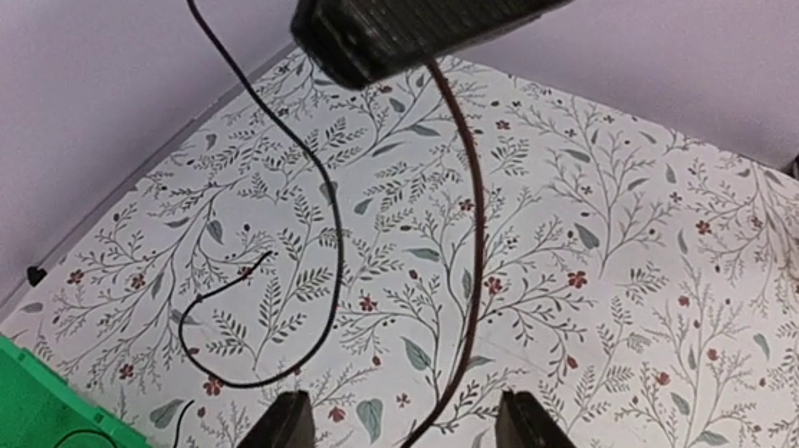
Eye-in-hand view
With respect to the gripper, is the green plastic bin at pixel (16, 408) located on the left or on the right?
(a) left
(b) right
a
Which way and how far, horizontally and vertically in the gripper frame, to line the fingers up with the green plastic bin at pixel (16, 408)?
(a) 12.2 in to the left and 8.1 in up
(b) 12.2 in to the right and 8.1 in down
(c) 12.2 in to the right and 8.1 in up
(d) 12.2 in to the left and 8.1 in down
d
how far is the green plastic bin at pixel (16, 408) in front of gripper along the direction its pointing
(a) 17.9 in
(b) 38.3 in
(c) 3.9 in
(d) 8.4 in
c
